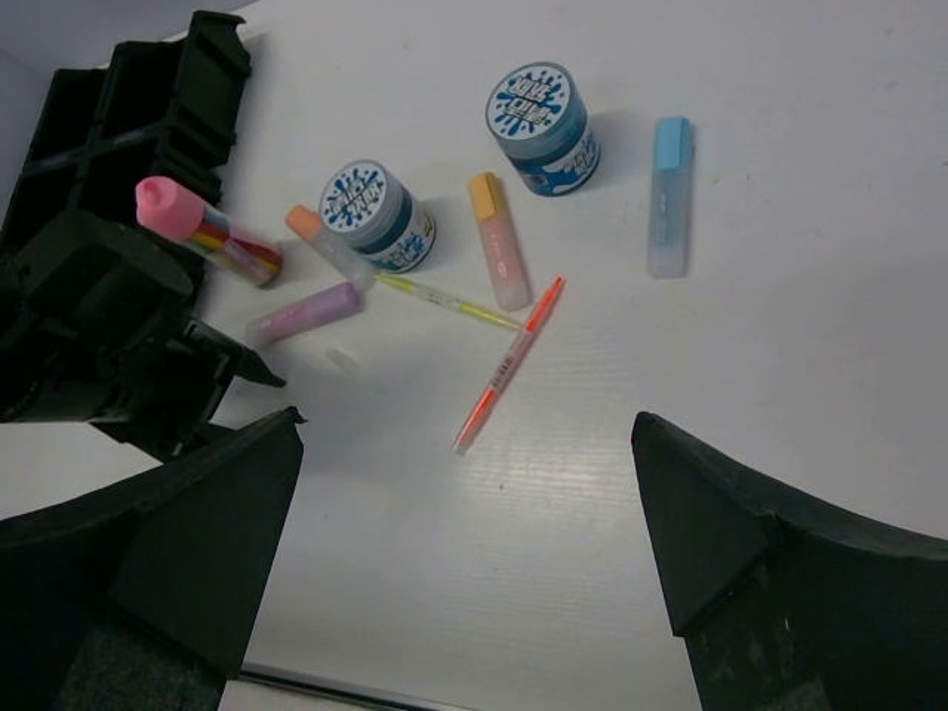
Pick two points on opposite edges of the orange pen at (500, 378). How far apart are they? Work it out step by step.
Actual size ~ 14.4 cm
Edge pixels: (456, 452), (562, 277)
Size in pixels = sqrt((562 - 456)**2 + (452 - 277)**2) = 205 px
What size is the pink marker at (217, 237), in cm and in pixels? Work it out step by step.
Actual size ~ 13.0 cm
Edge pixels: (136, 190), (278, 273)
Size in pixels = sqrt((278 - 136)**2 + (273 - 190)**2) = 164 px
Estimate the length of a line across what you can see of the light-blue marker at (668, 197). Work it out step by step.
Actual size ~ 2.5 cm
Edge pixels: (652, 196), (690, 199)
Size in pixels = sqrt((690 - 652)**2 + (199 - 196)**2) = 38 px
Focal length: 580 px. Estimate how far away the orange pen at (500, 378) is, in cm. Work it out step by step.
Depth = focal length * actual size / size in pixels = 580 * 14.4 / 205 = 40.7 cm
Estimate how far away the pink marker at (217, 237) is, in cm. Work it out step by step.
Depth = focal length * actual size / size in pixels = 580 * 13.0 / 164 = 46.0 cm
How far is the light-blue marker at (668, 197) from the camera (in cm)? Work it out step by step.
Depth = focal length * actual size / size in pixels = 580 * 2.5 / 38 = 38.2 cm
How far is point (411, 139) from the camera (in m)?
0.516
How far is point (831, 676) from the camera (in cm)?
6.7
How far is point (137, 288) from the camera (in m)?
0.304
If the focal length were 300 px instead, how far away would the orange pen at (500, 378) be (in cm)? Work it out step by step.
Depth = focal length * actual size / size in pixels = 300 * 14.4 / 205 = 21.1 cm
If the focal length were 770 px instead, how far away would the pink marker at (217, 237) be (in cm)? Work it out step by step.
Depth = focal length * actual size / size in pixels = 770 * 13.0 / 164 = 61.0 cm
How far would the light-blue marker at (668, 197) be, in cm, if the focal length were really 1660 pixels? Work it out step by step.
Depth = focal length * actual size / size in pixels = 1660 * 2.5 / 38 = 109.2 cm
